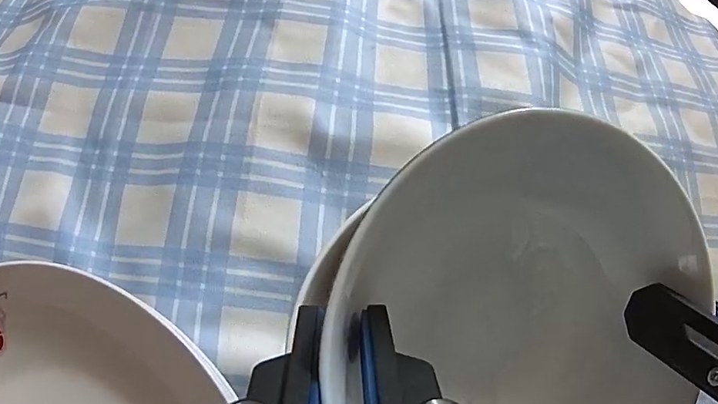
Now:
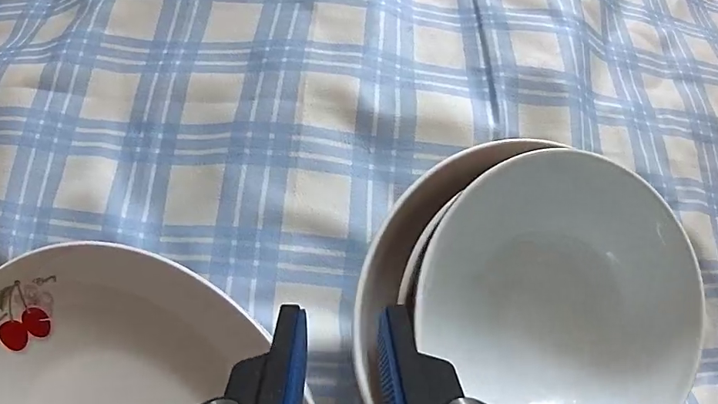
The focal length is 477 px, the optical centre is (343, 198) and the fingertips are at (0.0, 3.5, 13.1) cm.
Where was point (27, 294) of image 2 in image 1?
out of view
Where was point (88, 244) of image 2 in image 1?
[37, 264]
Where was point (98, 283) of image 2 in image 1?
[46, 303]
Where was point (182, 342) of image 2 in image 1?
[124, 364]
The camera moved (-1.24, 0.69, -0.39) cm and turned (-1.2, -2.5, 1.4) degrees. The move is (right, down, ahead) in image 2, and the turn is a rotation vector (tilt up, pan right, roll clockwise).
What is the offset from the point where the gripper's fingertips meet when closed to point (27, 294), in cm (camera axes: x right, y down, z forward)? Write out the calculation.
Same point in image 1: out of view, so can't triangulate
Depth by eye ≈ 16.7 cm
Right of the camera ≈ -13.4 cm
Down from the camera ≈ 4.0 cm
From the fingertips = (right, down, depth) - fingertips = (-13.4, 4.0, 16.7) - (0.0, 3.5, 13.1) = (-13.4, 0.5, 3.6) cm
Between the fingers? no
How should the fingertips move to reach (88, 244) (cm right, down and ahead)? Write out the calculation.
Same point in image 1: (37, 264)
Lens distortion: too large to triangulate
Depth by eye ≈ 16.3 cm
Right of the camera ≈ -9.7 cm
Down from the camera ≈ 1.8 cm
From the fingertips = (right, down, depth) - fingertips = (-9.7, 1.8, 16.3) - (0.0, 3.5, 13.1) = (-9.7, -1.7, 3.2) cm
Between the fingers? no
